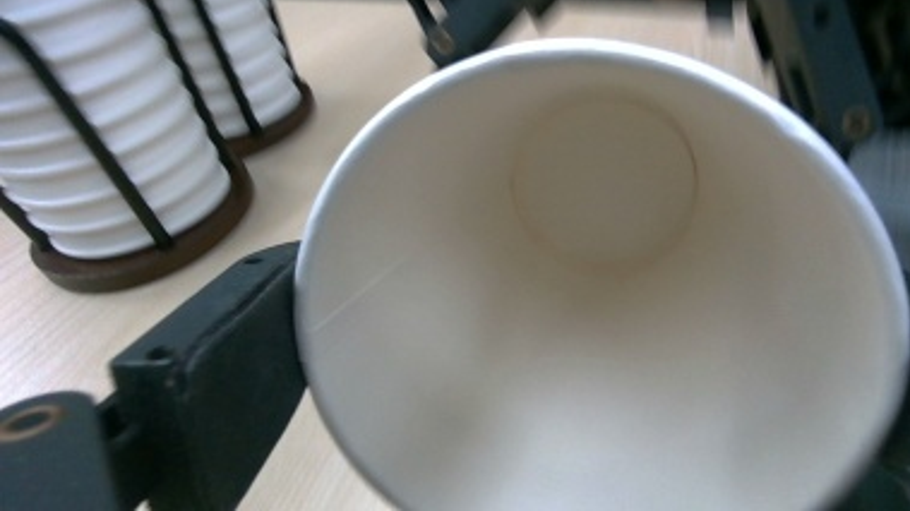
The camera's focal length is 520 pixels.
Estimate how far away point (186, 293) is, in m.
0.24
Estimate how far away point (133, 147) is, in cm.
22.2
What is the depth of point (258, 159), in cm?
32.2
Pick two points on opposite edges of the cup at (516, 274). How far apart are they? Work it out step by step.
Actual size ~ 7.1 cm
Endpoints: (296, 274), (901, 274)
Size in pixels = 901 - 296 = 605 px
